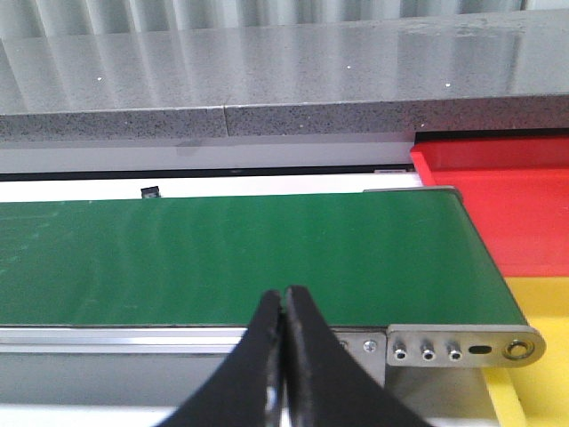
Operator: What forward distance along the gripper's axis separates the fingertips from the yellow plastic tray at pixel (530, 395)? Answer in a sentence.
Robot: The along-axis distance from the fingertips to the yellow plastic tray at pixel (530, 395) works out to 11.4 centimeters.
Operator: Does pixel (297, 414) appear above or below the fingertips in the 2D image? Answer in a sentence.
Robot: Pixel (297, 414) appears below the fingertips in the 2D image.
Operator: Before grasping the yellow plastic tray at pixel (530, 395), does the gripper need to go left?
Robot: Nope.
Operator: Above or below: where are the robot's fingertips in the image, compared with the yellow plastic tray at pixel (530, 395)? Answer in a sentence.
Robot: In the image, the robot's fingertips are above the yellow plastic tray at pixel (530, 395).
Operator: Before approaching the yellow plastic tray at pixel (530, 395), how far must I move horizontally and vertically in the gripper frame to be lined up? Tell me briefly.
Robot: Move the gripper 14.8 centimeters right and 13.4 centimeters down.
